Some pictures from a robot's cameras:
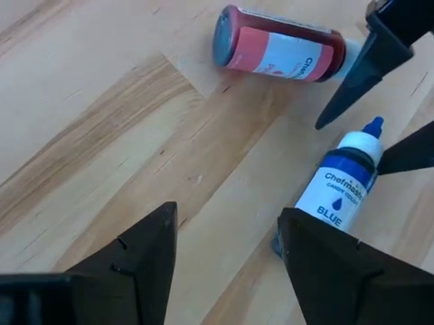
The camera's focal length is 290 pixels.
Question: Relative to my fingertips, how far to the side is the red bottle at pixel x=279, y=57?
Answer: Right: 3.3 cm.

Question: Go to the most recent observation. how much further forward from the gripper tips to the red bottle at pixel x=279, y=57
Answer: 8.6 cm.

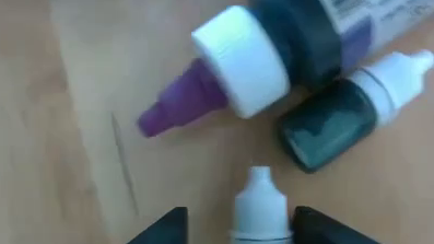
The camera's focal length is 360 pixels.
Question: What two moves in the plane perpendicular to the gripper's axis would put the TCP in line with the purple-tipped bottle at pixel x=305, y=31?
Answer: Right: 1.0 cm; up: 5.6 cm.

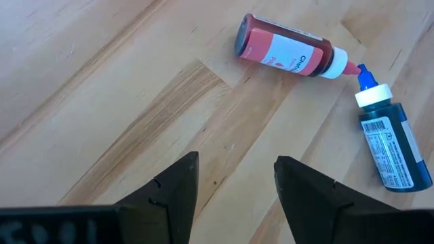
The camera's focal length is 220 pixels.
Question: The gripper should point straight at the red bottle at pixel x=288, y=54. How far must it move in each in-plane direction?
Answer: Right: 4.6 cm; up: 4.8 cm.

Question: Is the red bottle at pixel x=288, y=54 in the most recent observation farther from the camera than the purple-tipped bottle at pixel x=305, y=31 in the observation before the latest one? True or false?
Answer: True.

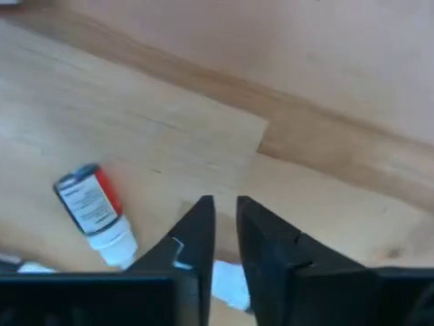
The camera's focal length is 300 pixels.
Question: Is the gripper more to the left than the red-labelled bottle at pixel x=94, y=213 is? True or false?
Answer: False.

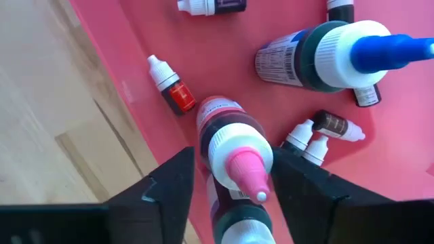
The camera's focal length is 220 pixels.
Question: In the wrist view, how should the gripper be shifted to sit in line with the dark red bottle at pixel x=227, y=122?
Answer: Left: 0.5 cm; up: 2.0 cm.

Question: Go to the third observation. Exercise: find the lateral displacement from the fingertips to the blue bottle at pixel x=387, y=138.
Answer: Right: 13.8 cm.

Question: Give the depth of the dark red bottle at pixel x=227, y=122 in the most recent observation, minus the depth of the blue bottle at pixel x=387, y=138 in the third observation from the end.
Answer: -8.9 cm.

